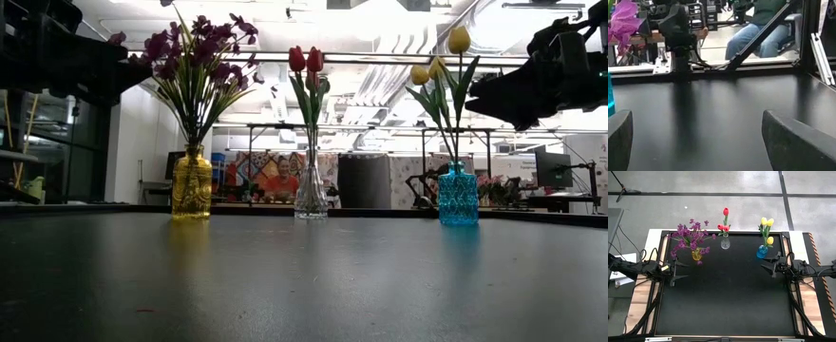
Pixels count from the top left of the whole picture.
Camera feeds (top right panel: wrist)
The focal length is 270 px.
How far away from the viewer does pixel (623, 169) sit in mm? A rough figure will do. -> Around 89 millimetres
How far away from the viewer does pixel (649, 108) sit in mm? A rough figure will do. -> Around 586 millimetres
How far away from the viewer does pixel (646, 12) sit in mm? A rough figure will do. -> Around 555 millimetres
